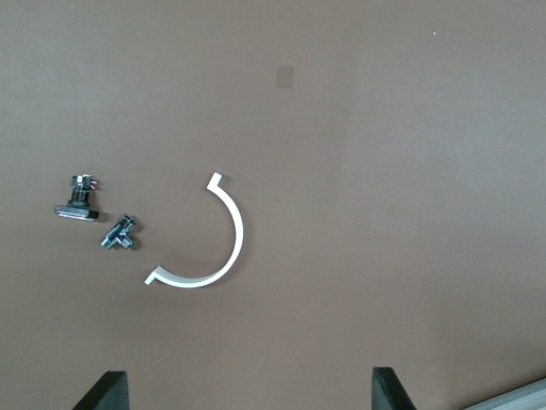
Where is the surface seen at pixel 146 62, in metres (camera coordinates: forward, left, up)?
(0.604, 0.182, 0.205)

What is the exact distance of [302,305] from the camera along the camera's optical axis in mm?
619

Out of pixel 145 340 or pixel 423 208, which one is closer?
pixel 423 208

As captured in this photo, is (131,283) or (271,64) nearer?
(271,64)

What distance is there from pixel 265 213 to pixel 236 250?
0.229 ft

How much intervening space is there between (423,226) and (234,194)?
0.924 feet

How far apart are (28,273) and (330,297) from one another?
18.49 inches

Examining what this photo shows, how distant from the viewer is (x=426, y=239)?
0.600 meters

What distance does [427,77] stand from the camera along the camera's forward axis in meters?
0.582

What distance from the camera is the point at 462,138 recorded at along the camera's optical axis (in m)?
0.585

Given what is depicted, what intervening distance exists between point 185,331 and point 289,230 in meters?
0.227

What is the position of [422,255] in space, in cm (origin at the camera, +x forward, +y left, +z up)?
(60.2, -22.1, -7.5)

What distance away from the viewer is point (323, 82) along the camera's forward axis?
59.2 centimetres

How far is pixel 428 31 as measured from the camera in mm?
577

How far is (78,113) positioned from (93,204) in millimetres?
135

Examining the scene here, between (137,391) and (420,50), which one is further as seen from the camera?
(137,391)

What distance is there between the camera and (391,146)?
1.944 ft

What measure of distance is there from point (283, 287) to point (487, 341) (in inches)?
12.51

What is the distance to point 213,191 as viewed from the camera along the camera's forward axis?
23.82 inches

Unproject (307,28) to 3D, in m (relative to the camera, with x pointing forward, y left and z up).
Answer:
(0.587, -0.049, 0.247)

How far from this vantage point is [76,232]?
63.1cm
